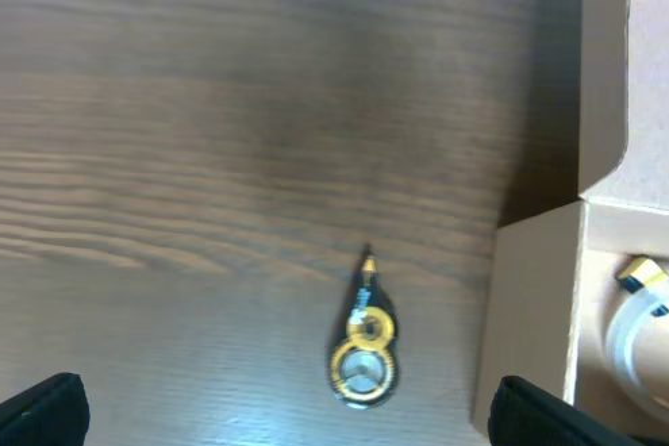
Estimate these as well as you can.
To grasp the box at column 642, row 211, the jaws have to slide right.
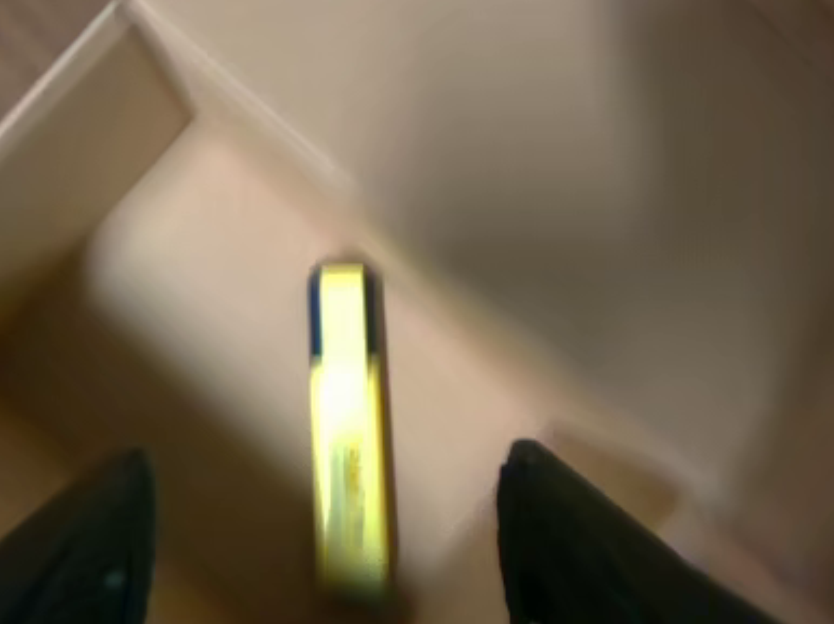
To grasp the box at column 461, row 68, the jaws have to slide right.
